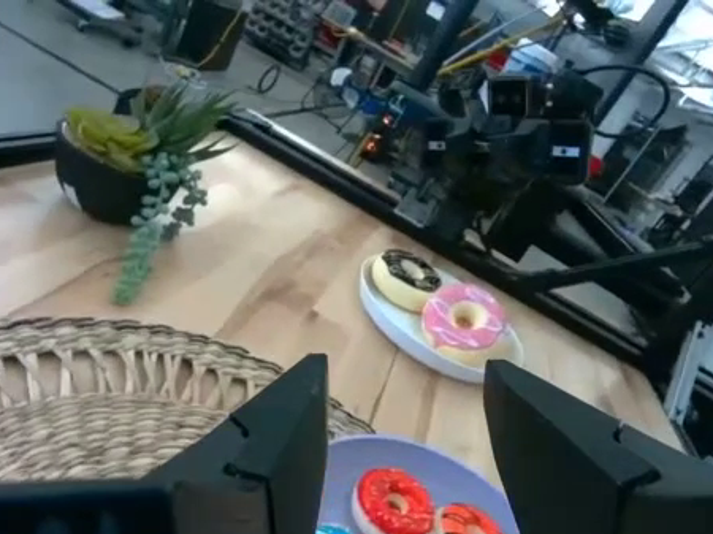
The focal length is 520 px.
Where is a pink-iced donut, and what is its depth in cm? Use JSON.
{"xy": [463, 311], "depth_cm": 49.3}
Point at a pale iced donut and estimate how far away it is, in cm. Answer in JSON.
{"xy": [406, 279], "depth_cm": 48.8}
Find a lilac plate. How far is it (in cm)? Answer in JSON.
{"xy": [360, 452], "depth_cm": 28.9}
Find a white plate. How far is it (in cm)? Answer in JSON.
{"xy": [396, 322], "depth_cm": 45.5}
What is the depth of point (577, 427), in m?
0.075
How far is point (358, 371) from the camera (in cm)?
38.9
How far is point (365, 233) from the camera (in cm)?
59.9
